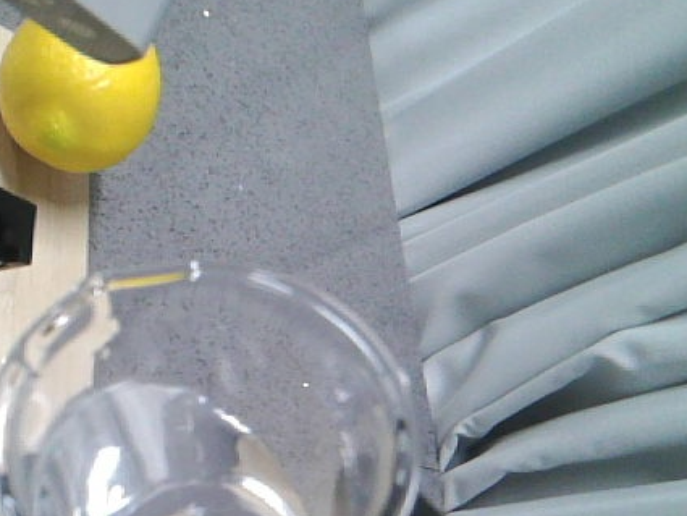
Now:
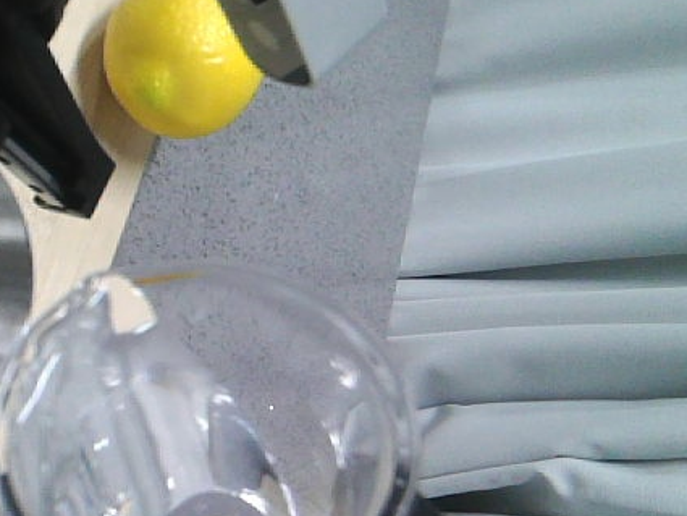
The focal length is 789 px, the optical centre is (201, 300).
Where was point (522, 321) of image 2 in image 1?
[531, 214]
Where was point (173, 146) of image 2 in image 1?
[116, 177]
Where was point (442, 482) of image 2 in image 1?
[509, 400]
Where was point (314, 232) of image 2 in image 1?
[293, 206]
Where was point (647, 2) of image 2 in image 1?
out of view
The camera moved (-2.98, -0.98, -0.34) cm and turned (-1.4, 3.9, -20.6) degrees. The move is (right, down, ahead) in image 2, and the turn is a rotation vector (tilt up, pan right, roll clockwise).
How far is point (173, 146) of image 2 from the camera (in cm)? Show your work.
Match in image 1: (116, 177)
Lens distortion: small
Without the rotation = (116, 177) rotated by (1.4, -3.9, 20.6) degrees = (115, 125)
Parallax in x = 115 − 173 = -58 px
Pixels from centre = 115 − 201 = -86 px
Depth = (focal length × move right − pixels from centre × move ahead) ÷ parallax = (789 × (-2.98) − (-86) × (-0.34)) ÷ (-58) = (-2351.22 − 29.24) ÷ (-58) = -2380.46 ÷ (-58) = 41.0 cm
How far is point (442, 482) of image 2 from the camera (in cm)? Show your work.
Match in image 1: (509, 400)
Lens distortion: small
Without the rotation = (509, 400) rotated by (1.4, -3.9, 20.6) degrees = (399, 469)
Parallax in x = 399 − 442 = -43 px
Pixels from centre = 399 − 201 = 198 px
Depth = (focal length × move right − pixels from centre × move ahead) ÷ parallax = (789 × (-2.98) − 198 × (-0.34)) ÷ (-43) = (-2351.22 − (-67.32)) ÷ (-43) = -2283.9 ÷ (-43) = 53.1 cm
